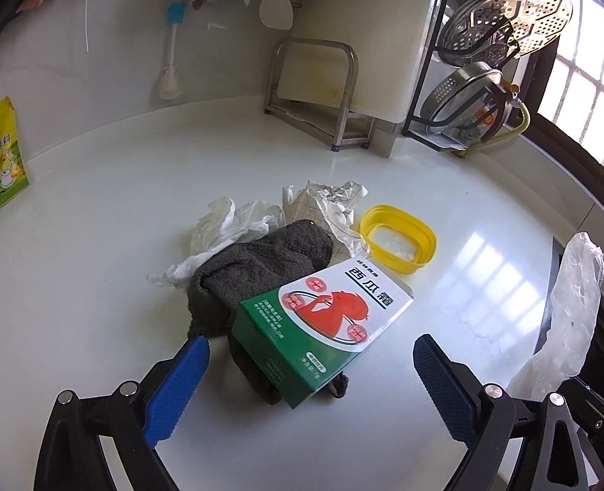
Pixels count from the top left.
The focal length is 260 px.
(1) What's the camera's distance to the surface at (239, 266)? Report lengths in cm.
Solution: 13.4 cm
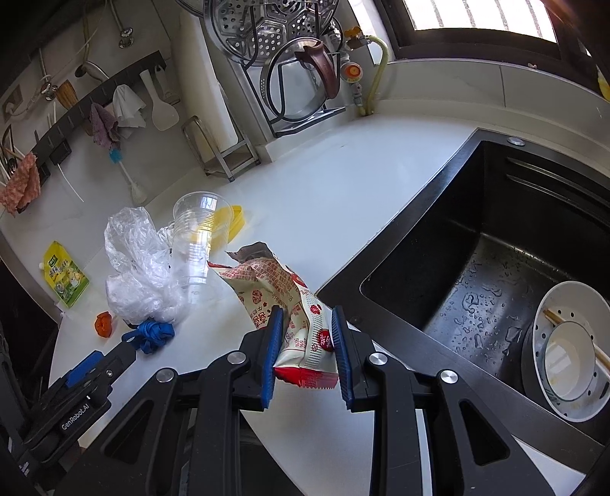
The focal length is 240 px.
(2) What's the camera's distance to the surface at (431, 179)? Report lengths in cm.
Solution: 23.4 cm
